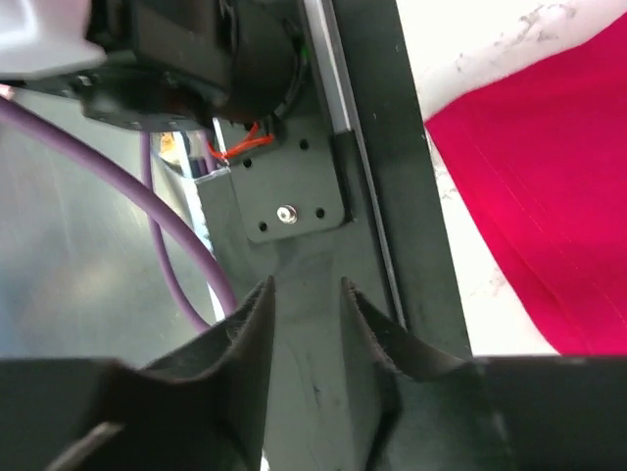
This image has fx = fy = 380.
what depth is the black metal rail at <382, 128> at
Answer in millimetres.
That's 214 mm.
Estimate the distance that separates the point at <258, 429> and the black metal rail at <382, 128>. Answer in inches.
Approximately 6.7 in.
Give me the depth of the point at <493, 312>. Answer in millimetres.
I'd say 199 mm.
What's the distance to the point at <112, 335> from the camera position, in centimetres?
About 34.1 cm from the camera.
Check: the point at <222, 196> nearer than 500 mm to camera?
yes
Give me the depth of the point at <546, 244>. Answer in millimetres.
It's about 182 mm away.
